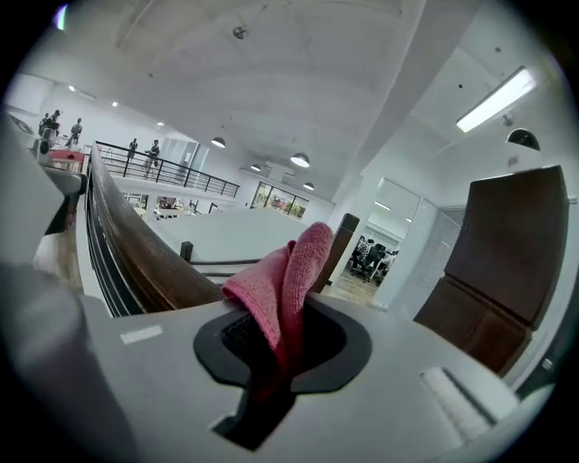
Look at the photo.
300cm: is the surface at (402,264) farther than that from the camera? Nope
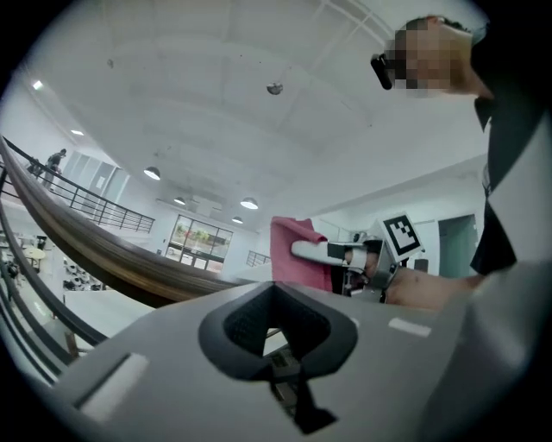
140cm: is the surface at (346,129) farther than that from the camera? Yep
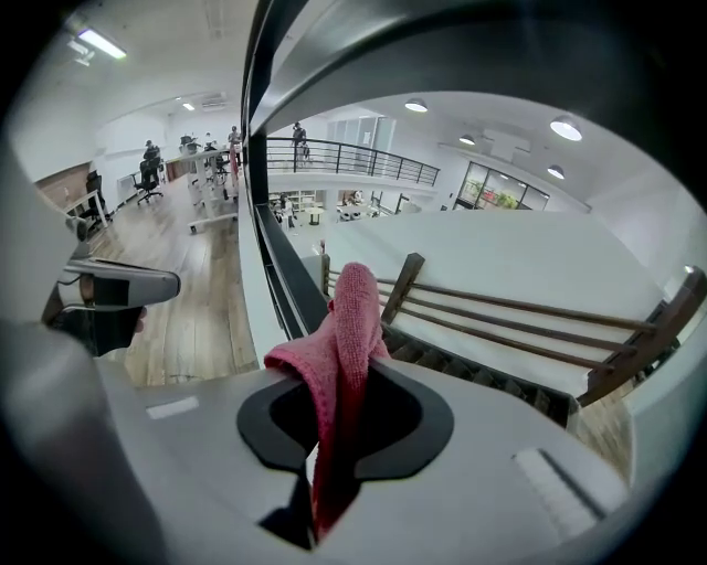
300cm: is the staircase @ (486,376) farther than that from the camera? Nope
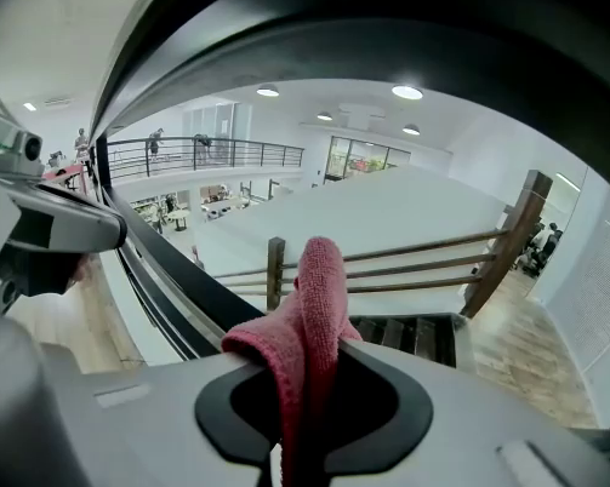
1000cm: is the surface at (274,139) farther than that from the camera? Nope
